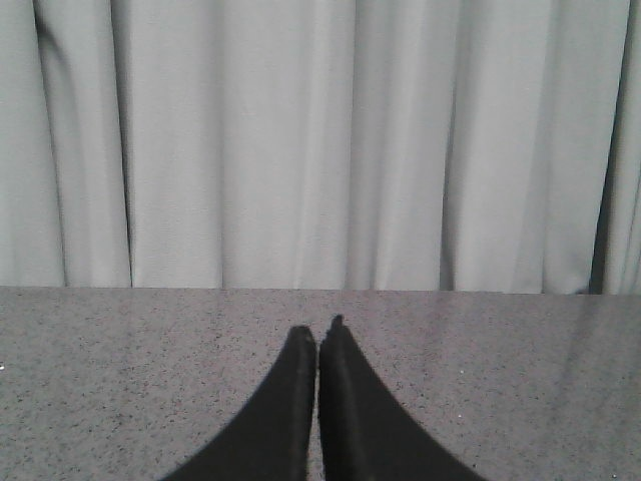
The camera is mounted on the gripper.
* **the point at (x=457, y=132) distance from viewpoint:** 66.1 centimeters
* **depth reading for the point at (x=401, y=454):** 6.7 centimeters
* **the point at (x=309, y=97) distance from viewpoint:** 57.2 centimeters
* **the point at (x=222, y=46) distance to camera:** 57.5 centimeters
